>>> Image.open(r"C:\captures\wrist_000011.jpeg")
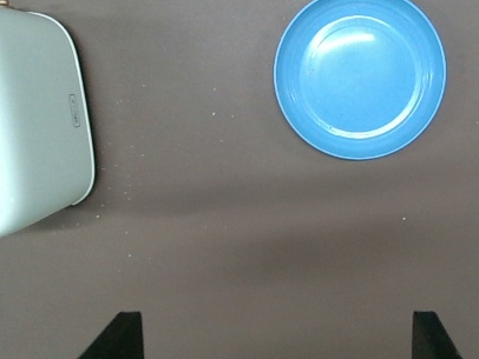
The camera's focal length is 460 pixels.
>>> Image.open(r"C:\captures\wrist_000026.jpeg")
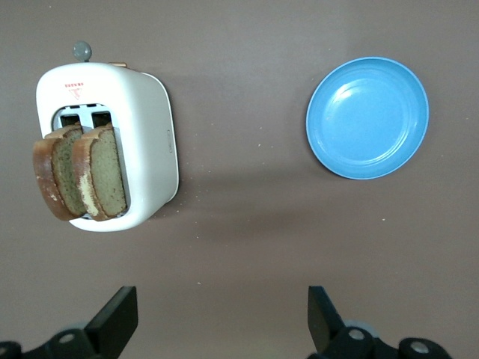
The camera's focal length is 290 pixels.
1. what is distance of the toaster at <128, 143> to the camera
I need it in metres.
Somewhere near 0.37 m.
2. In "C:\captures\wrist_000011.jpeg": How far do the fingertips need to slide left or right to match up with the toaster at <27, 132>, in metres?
About 0.25 m to the left.
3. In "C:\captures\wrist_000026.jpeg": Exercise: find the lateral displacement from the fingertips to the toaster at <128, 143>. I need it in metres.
Close to 0.13 m to the left.
